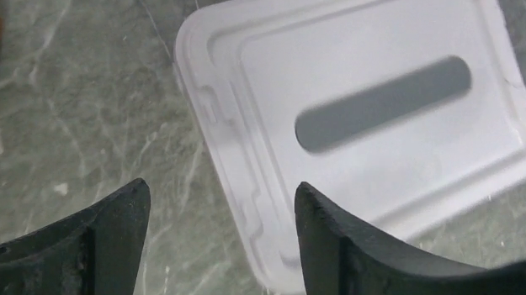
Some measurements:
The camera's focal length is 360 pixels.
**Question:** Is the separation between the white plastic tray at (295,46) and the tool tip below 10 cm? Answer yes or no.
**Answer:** no

